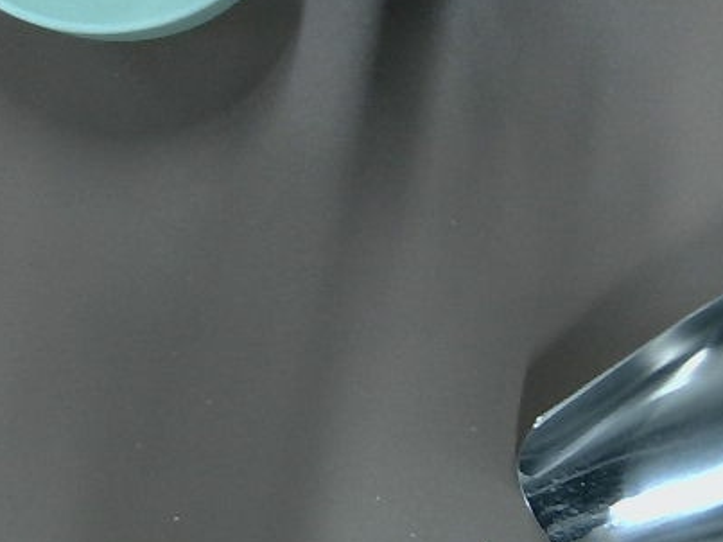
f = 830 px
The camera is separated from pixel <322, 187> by 32 centimetres.
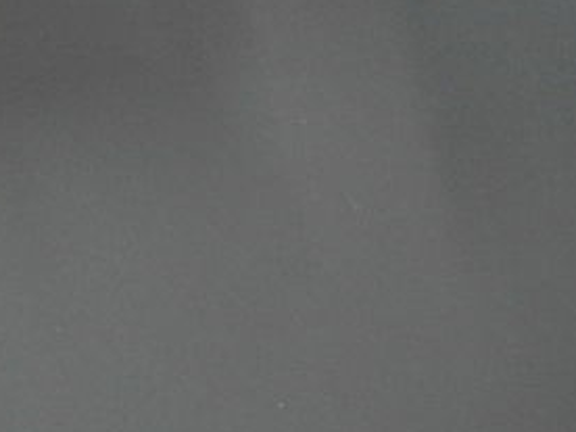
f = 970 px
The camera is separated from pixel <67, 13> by 31 centimetres.
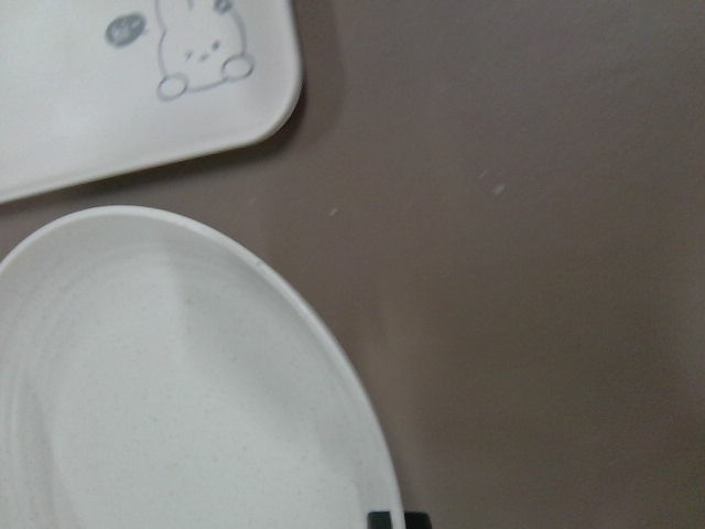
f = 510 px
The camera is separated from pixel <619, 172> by 20 centimetres.
